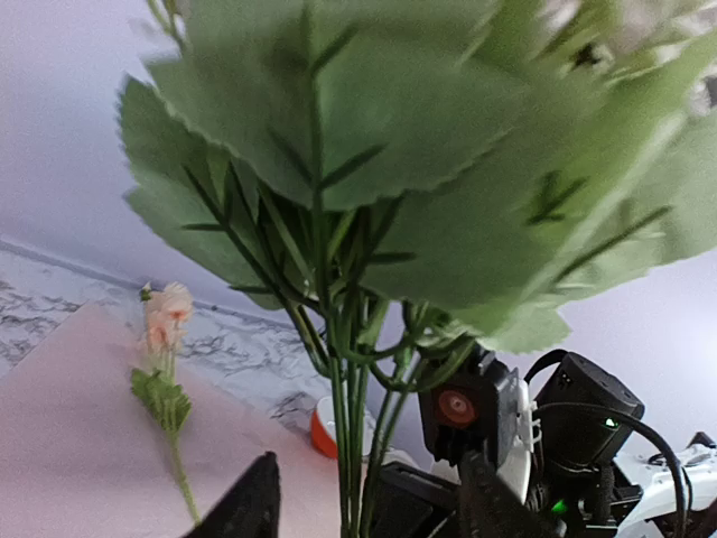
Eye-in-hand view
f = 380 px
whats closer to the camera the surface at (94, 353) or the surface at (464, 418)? The surface at (464, 418)
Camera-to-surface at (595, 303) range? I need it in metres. 0.665 m
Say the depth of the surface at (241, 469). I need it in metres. 0.085 m
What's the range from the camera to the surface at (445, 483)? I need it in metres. 0.165 m
